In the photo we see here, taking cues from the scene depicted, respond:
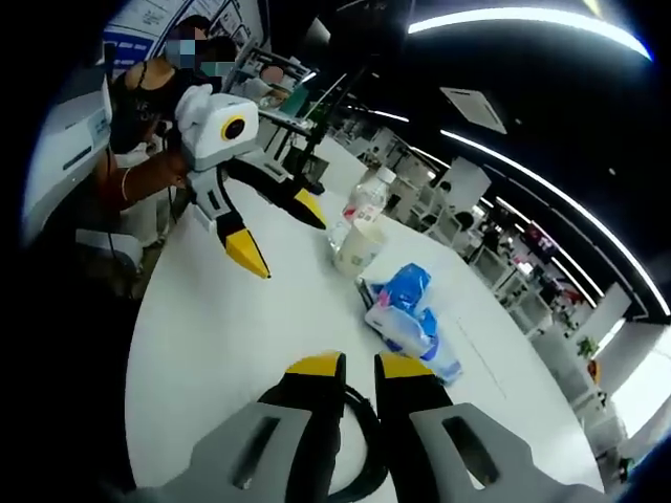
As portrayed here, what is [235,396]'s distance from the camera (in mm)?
140

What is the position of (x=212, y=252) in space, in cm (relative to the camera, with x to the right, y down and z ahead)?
(-18.7, -0.5, 25.0)

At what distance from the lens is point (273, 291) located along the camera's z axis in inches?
10.40

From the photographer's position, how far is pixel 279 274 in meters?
0.297

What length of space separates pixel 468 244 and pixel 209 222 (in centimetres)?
297.4

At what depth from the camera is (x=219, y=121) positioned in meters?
0.140

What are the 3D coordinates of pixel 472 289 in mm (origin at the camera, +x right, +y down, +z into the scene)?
(459, 134, 784)

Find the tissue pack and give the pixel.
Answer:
[409, 314]

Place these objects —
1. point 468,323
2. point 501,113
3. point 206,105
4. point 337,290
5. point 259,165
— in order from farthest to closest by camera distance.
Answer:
point 501,113
point 468,323
point 337,290
point 259,165
point 206,105

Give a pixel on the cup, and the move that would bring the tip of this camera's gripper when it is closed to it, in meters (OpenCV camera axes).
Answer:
(356,247), offset (-0.008, -0.068, 0.225)

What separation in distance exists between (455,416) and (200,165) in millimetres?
248

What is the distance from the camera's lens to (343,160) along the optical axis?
7.153 ft

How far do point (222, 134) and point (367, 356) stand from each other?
0.294 metres

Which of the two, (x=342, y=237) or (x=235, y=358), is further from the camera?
(x=342, y=237)

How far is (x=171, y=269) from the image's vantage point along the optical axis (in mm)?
189

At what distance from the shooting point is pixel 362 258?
0.358 m

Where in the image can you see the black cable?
(370,438)

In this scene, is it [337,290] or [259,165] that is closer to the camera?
[259,165]

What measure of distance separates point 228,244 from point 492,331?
70.8 cm

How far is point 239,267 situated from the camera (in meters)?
0.260
